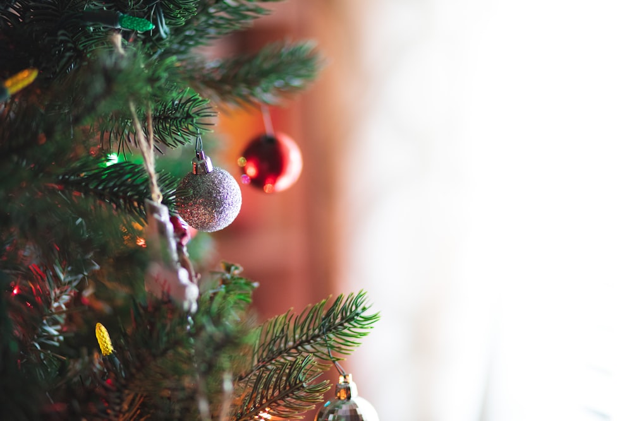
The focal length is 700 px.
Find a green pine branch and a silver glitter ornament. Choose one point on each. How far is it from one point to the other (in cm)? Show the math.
Green pine branch: pixel (313, 332), depth ~ 38.8 cm
Silver glitter ornament: pixel (208, 196), depth ~ 38.5 cm
Difference across the image ~ 9.6 cm
Depth difference = 38.8 - 38.5 = 0.3 cm
Distance = sqrt(difference across the image**2 + depth difference**2) = sqrt(9.6**2 + 0.3**2) = 9.6 cm
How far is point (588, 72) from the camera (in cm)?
49.5
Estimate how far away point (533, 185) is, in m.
0.559
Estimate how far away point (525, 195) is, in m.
0.569
